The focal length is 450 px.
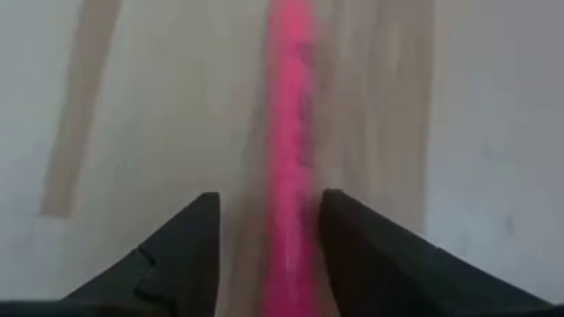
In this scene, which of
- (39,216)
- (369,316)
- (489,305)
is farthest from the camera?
(39,216)

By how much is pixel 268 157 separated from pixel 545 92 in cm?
7.4

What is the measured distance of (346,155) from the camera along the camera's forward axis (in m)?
0.118

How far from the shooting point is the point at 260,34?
12.6 cm

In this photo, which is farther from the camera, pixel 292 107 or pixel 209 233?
pixel 292 107

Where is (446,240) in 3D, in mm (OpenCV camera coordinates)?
(39, 20, 114)

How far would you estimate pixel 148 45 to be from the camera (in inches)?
4.91

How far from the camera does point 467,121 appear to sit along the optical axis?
0.395ft

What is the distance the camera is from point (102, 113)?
0.120 meters

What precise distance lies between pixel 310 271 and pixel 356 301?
23 mm

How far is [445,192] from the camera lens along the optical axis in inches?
4.58

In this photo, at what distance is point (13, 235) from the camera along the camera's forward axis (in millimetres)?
112

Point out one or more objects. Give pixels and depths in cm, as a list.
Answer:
- pink marker [291, 89]: 12.2 cm

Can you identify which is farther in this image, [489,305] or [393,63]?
[393,63]

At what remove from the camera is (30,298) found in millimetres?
109

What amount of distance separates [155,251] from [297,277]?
0.047 metres

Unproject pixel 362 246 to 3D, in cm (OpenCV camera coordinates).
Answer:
(1.4, 1.6, 8.5)

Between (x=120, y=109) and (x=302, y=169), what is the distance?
5.3cm
